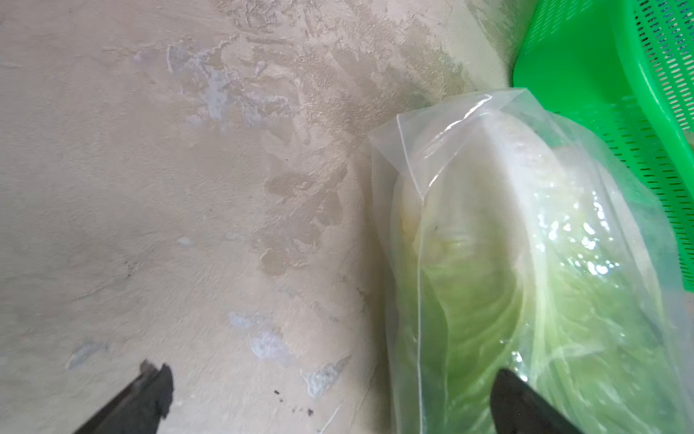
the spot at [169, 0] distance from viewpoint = 150 millimeters
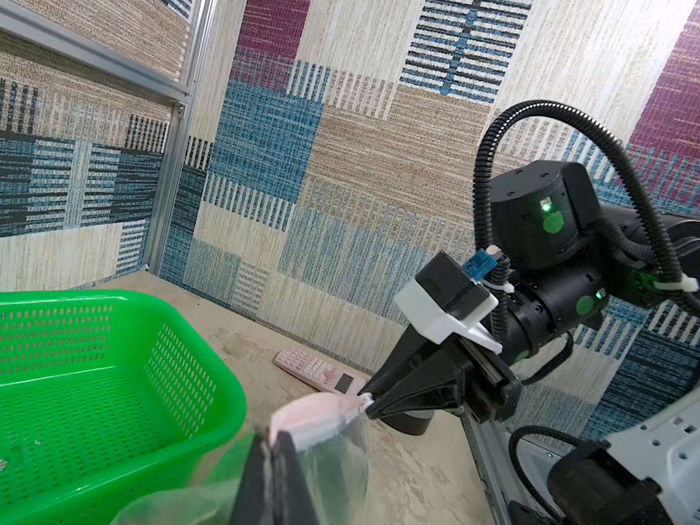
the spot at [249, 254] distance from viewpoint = 764 millimeters
